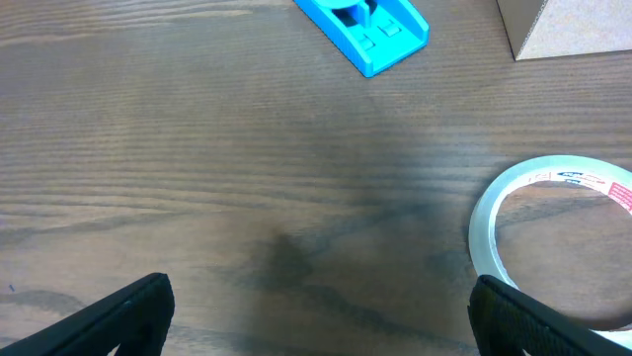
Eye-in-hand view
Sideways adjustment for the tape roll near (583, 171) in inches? right: 5.4
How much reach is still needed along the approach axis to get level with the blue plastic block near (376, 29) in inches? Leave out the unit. 7.1
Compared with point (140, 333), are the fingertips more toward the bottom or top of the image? top
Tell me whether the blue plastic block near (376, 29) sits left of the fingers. no
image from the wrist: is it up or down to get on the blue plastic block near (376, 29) up
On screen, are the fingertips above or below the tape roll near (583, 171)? below
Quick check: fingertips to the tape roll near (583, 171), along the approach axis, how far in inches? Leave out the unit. 3.0
